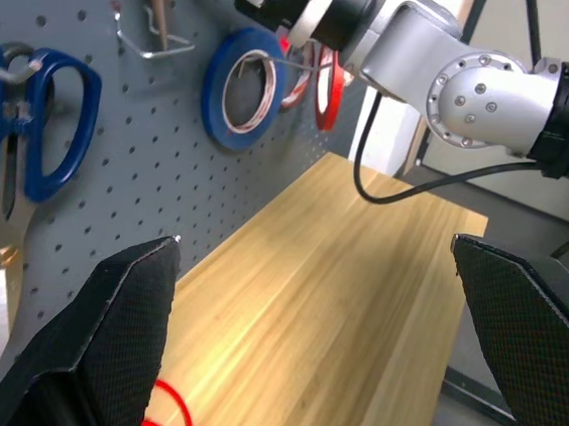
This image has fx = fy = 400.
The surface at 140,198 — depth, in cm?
32.8 cm.

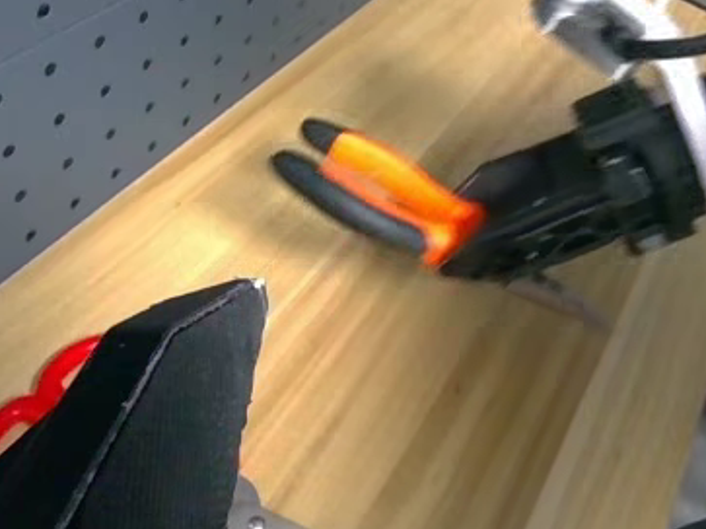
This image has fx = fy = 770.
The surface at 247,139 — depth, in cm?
41.2 cm.

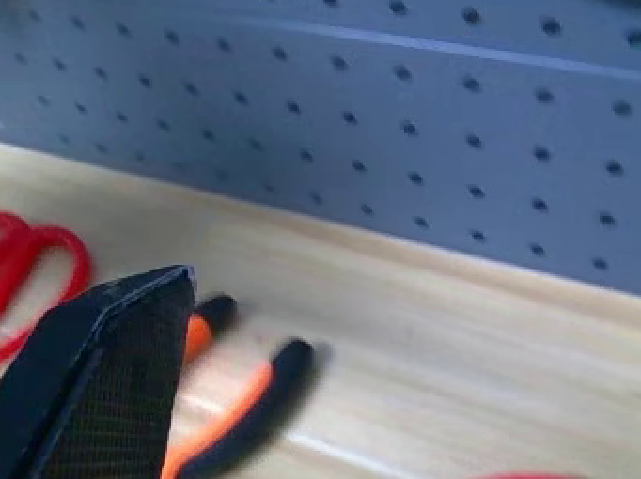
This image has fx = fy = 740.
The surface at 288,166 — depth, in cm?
32.3 cm.

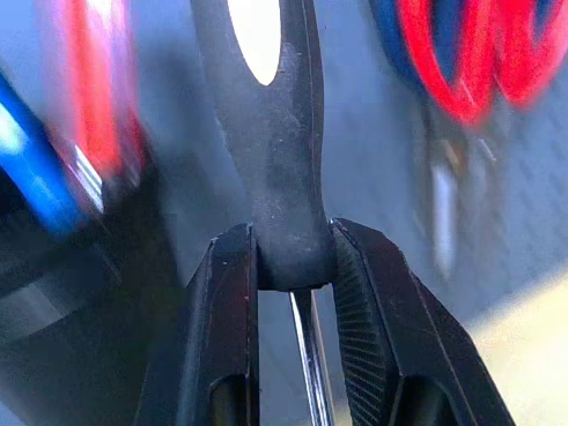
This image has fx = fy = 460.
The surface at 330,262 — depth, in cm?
9.3 cm.

